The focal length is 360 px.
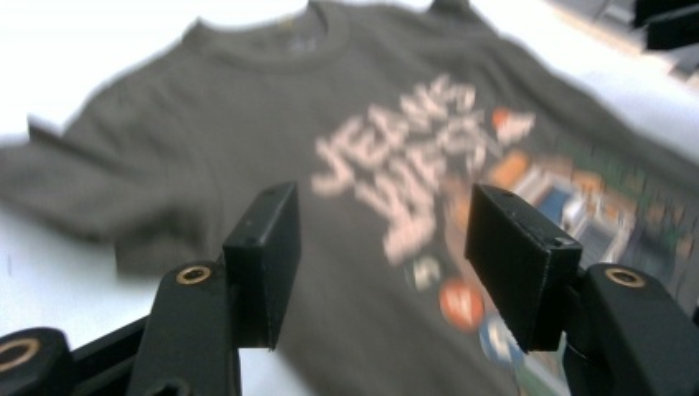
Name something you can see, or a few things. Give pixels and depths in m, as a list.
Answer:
- T-shirt (246,106): 0.240 m

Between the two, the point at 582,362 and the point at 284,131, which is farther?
the point at 284,131

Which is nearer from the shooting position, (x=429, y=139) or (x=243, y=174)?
(x=243, y=174)

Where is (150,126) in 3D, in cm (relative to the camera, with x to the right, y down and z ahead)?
(-12.1, -4.4, 21.5)

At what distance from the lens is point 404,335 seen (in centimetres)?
15.6

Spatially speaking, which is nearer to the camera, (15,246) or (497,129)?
(15,246)

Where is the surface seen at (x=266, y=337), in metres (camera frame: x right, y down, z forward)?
(-0.018, 0.029, 0.075)

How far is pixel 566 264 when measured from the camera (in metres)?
0.07

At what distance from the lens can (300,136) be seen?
0.23m

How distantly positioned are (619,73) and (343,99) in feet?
0.98

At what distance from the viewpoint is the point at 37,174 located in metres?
0.18

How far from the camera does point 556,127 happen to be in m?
0.28

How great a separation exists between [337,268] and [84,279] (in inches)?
4.31

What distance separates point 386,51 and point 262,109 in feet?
0.44

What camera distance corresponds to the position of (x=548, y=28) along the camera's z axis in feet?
1.33

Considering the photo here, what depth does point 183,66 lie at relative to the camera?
0.26 meters

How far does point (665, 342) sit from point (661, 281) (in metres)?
0.20

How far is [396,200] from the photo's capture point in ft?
0.67
